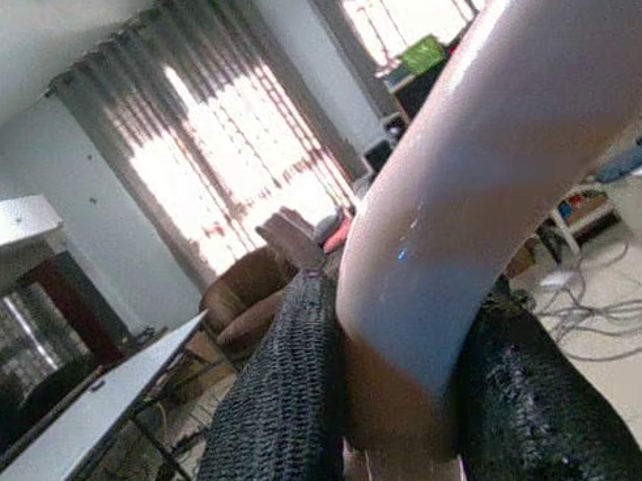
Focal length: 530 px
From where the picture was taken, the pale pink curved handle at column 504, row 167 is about 6.4 centimetres away.
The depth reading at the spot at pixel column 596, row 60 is 6.1 centimetres.
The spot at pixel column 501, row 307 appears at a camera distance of 7.5 centimetres.
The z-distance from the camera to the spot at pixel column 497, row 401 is 6.2 centimetres.
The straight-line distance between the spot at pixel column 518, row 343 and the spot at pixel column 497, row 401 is 0.9 centimetres.
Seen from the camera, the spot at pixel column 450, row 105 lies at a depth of 6.6 centimetres.
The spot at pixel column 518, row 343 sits 6.6 centimetres from the camera.
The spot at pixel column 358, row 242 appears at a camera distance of 7.3 centimetres.
